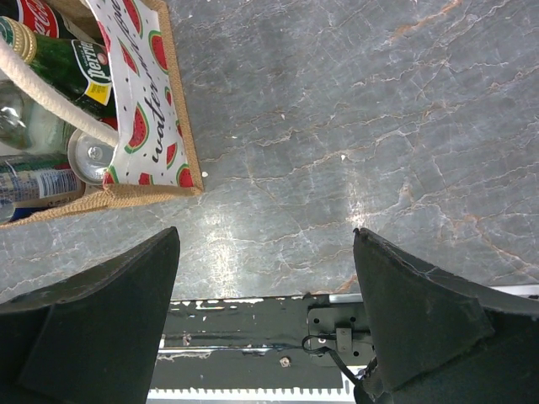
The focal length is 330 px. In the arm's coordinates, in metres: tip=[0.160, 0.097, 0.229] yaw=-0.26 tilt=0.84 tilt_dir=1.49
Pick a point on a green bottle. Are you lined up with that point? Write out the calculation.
Green bottle: at (73, 66)
Going straight down, the gripper lands at: (304, 204)
Gap right in the picture: about -0.162 m
Gap up in the picture: about 0.112 m
Picture right, in the arm's axes = (cos(yaw), sin(yaw)) = (cos(-0.26), sin(-0.26)) = (0.966, -0.257)
Picture up, in the arm's axes = (-sin(yaw), cos(yaw)) = (0.257, 0.966)
Move = gap right * picture right + gap up * picture up = -0.162 * (0.966, -0.257) + 0.112 * (0.257, 0.966) = (-0.128, 0.150) m
New position = tip + move = (0.160, 0.097) + (-0.128, 0.150) = (0.032, 0.247) m
Length of the move = sqrt((-0.128)^2 + 0.150^2) = 0.197 m
Lined up (within 0.02 m)? 0.197 >= 0.02, so no
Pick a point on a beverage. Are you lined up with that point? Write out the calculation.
Beverage: at (36, 183)
Going straight down, the gripper lands at: (304, 204)
Gap right in the picture: about -0.201 m
Gap up in the picture: about 0.024 m
Picture right, in the arm's axes = (cos(yaw), sin(yaw)) = (cos(-0.26), sin(-0.26)) = (0.966, -0.257)
Picture up, in the arm's axes = (-sin(yaw), cos(yaw)) = (0.257, 0.966)
Move = gap right * picture right + gap up * picture up = -0.201 * (0.966, -0.257) + 0.024 * (0.257, 0.966) = (-0.188, 0.075) m
New position = tip + move = (0.160, 0.097) + (-0.188, 0.075) = (-0.028, 0.172) m
Length of the move = sqrt((-0.188)^2 + 0.075^2) = 0.202 m
Lined up (within 0.02 m)? 0.202 >= 0.02, so no
